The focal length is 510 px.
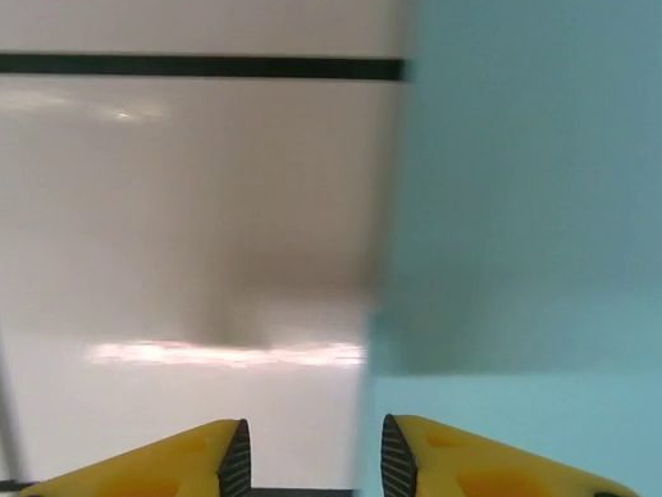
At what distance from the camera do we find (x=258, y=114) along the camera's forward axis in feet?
0.314

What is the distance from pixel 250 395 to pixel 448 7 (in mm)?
90

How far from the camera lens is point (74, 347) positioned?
111mm

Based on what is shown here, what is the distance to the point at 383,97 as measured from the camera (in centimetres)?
9.6

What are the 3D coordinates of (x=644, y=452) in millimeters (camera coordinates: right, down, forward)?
(77, 50, 127)

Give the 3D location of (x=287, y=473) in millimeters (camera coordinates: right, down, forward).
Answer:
(-11, 56, 125)

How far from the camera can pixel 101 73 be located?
92 millimetres

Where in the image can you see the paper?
(562, 200)

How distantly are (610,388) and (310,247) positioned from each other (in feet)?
0.256

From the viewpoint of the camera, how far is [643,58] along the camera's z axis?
95 millimetres

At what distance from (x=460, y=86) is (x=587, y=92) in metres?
0.024

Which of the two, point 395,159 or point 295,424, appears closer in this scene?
point 395,159

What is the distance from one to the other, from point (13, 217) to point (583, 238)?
11.8 cm

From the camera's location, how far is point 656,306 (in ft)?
0.371

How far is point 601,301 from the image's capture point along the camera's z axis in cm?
11.2

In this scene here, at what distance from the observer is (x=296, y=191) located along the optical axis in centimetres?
10.1

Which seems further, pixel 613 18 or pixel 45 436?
pixel 45 436
